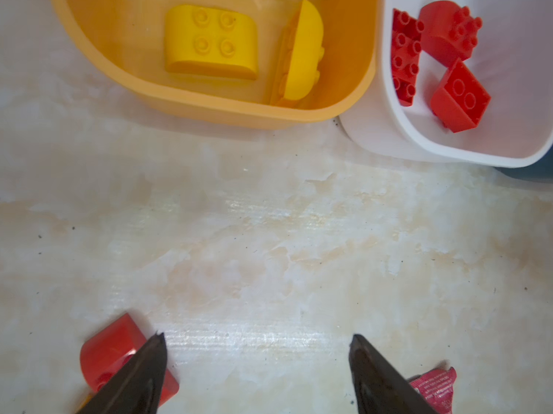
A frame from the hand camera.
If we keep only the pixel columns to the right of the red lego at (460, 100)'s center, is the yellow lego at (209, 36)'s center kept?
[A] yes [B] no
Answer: B
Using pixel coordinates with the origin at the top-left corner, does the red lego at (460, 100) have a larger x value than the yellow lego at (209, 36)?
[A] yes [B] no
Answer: A
